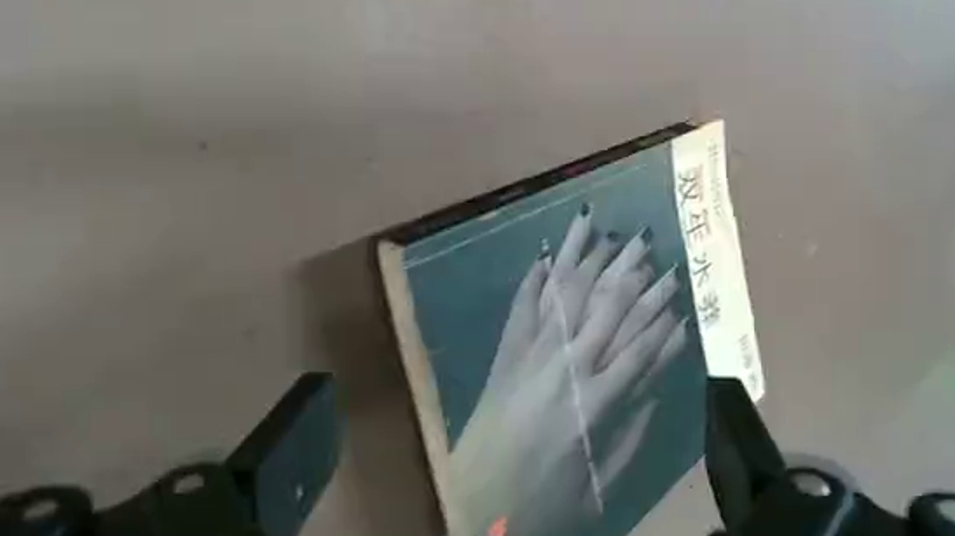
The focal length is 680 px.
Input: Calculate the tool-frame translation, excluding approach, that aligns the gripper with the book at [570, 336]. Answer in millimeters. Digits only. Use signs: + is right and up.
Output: (10, -34)
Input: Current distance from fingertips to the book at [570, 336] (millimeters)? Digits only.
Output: 126
